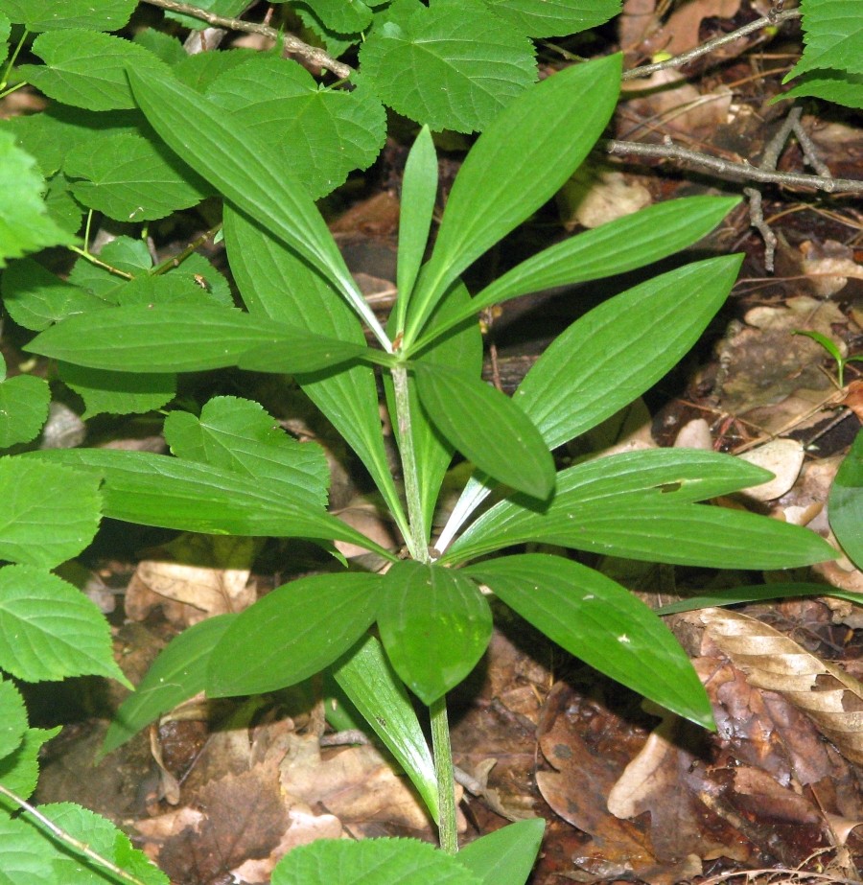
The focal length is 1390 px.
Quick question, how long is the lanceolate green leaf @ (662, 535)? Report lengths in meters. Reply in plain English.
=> In the real world, the longest dimension of the lanceolate green leaf @ (662, 535) is about 0.124 meters.
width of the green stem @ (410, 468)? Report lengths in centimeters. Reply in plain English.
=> The physical width of the green stem @ (410, 468) comes out to 0.5 centimeters.
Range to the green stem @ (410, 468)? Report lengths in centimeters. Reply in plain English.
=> Relative to the camera, the green stem @ (410, 468) sits at a depth of 51.0 centimeters.
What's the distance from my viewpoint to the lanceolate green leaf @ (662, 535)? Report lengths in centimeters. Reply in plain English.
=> In this image, the depth of the lanceolate green leaf @ (662, 535) is roughly 46.8 centimeters.
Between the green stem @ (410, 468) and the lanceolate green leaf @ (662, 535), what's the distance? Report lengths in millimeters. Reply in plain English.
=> The actual distance between the green stem @ (410, 468) and the lanceolate green leaf @ (662, 535) is close to 97 millimeters.
